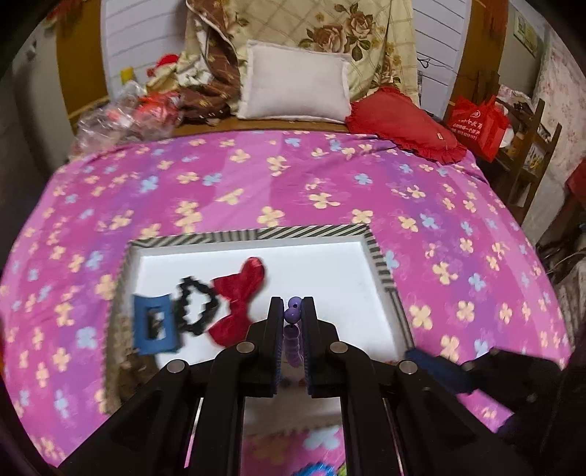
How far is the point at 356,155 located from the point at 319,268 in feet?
1.013

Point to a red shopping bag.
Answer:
(478,122)

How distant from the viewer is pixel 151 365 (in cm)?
17.1

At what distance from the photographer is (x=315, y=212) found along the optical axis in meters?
0.356

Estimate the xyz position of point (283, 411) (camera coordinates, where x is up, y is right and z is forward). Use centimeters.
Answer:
(-16.4, -1.0, 17.9)

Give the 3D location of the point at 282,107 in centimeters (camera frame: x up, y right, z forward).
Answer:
(47.2, -3.8, 66.2)

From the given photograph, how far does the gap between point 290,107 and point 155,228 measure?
0.606 m

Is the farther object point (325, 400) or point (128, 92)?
point (128, 92)

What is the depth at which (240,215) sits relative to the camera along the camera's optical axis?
13.09 inches

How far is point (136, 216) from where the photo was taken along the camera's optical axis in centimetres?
32.7

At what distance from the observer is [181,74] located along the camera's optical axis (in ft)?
1.882

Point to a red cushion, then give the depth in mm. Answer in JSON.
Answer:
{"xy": [401, 122], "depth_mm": 571}

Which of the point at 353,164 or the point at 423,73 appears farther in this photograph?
the point at 423,73

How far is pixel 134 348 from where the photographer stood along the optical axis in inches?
7.11

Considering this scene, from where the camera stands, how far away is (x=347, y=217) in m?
0.354

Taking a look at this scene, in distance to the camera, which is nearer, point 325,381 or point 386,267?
point 325,381

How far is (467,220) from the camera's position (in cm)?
38.7

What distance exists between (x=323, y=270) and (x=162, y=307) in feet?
0.655

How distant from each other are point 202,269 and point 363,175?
356 millimetres

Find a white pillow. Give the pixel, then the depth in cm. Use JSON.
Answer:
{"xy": [295, 87], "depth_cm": 64.4}
